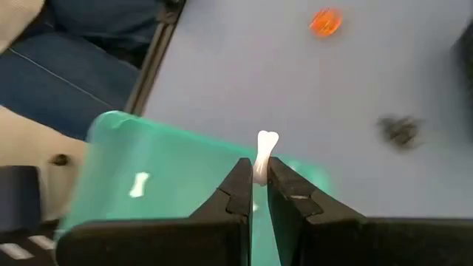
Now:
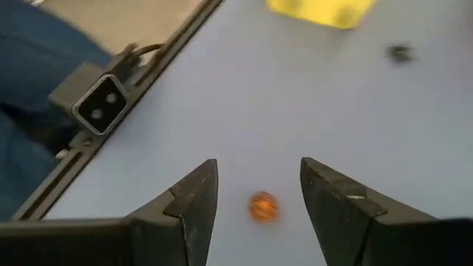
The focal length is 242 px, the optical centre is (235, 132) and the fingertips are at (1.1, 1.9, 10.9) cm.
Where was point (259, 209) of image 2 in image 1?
[321, 29]
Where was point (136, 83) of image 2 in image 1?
out of view
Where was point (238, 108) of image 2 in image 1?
out of view
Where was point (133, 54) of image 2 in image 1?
out of view
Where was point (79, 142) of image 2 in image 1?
[163, 15]
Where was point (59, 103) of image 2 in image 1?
out of view
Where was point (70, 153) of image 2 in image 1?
[159, 25]
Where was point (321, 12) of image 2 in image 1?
out of view
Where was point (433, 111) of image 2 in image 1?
out of view
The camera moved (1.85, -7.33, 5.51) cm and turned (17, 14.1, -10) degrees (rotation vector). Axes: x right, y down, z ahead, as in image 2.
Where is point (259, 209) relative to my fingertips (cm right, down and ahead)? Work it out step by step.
Same point in image 1: (321, 29)
Lens distortion: small
With the camera's turn undone = (321, 29) rotated by (-17, -14.1, 10) degrees = (263, 119)
Disparity in y = 119 - 209 = -90 px
Pixels from centre = 119 - 132 = -13 px
Depth = (focal length × move down - pixels from centre × move ahead) / disparity = (242 × (-7.33) - (-13) × 5.51) / (-90) = (-1773.86 - (-71.63)) / (-90) = -1702.23 / (-90) = 18.9 cm
Right of the camera = (x - centre x) × depth / focal length = (259 - 235) × 18.9 / 242 = 1.9 cm
Down from the camera = (y - centre y) × depth / focal length = (209 - 132) × 18.9 / 242 = 6.0 cm
From the fingertips = (right, down, depth) - fingertips = (1.9, 6.0, 18.9) - (1.1, 1.9, 10.9) = (0.8, 4.1, 8.0) cm
Between the fingers? no
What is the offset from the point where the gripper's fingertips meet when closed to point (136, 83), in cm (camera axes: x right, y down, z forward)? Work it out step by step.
Same point in image 1: out of view, so can't triangulate
Estimated depth ≈ 24.8 cm
Right of the camera = (x - centre x) × depth / focal length = (136 - 235) × 24.8 / 242 = -10.1 cm
Down from the camera = (y - centre y) × depth / focal length = (83 - 132) × 24.8 / 242 = -5.0 cm
From the fingertips = (right, down, depth) - fingertips = (-10.1, -5.0, 24.8) - (1.1, 1.9, 10.9) = (-11.2, -6.9, 13.9) cm
Between the fingers? no
